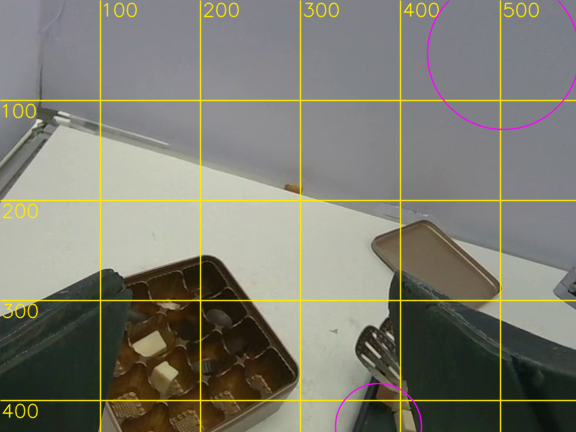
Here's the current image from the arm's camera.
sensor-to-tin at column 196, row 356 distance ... 446 millimetres
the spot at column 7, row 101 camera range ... 595 millimetres
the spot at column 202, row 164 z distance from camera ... 762 millimetres
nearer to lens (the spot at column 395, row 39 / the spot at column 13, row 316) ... The spot at column 13, row 316
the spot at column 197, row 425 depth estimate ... 395 millimetres
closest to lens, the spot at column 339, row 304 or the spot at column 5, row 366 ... The spot at column 5, row 366
